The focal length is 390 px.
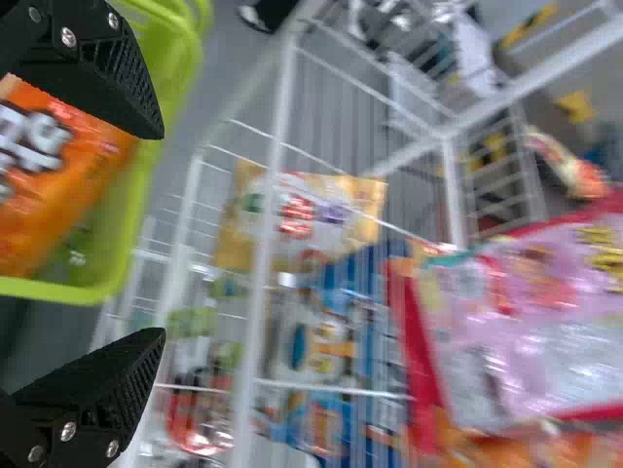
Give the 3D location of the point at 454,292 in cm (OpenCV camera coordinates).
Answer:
(11.9, 5.3, 33.1)

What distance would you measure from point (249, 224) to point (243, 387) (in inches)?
13.46

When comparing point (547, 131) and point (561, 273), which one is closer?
point (561, 273)

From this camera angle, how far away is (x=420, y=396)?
1.069ft

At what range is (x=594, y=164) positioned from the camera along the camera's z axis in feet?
4.381

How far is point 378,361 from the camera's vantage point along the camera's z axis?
0.411m

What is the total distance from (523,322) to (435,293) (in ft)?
0.234

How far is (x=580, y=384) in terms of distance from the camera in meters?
0.273

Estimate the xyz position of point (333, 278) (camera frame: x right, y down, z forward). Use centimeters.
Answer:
(2.3, 6.0, 49.9)

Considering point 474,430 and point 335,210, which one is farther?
point 335,210

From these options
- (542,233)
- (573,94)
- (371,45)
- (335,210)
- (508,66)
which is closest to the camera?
(542,233)

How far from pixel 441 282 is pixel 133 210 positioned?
27.7 centimetres

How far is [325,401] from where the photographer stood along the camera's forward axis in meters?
0.407

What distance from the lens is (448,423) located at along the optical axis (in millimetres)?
305

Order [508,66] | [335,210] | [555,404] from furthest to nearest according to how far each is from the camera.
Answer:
[508,66] > [335,210] > [555,404]

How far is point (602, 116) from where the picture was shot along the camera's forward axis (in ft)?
5.518

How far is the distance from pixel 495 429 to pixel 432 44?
2.948m

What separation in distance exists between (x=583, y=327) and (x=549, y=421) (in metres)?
0.074

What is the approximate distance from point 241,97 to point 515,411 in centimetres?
43.5

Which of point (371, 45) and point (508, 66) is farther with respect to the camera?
point (371, 45)

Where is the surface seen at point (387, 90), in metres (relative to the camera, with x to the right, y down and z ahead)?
(0.432, -0.851, 2.297)

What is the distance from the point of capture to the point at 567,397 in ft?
0.898

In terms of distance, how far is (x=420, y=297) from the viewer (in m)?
0.347
